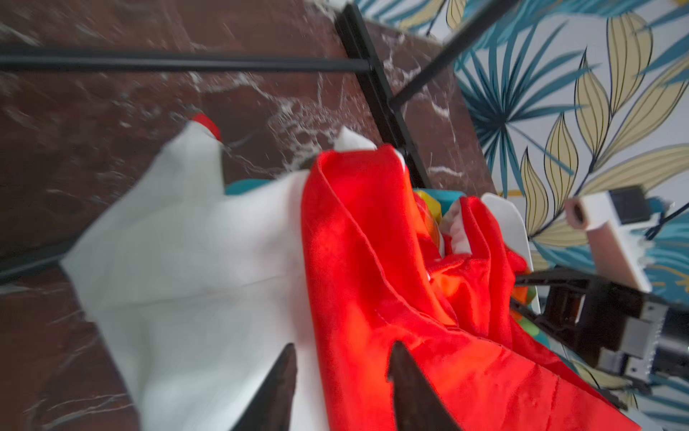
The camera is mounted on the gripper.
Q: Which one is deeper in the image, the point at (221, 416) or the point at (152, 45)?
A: the point at (152, 45)
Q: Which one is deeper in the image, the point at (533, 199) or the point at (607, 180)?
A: the point at (533, 199)
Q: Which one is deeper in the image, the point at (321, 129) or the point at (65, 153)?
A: the point at (321, 129)
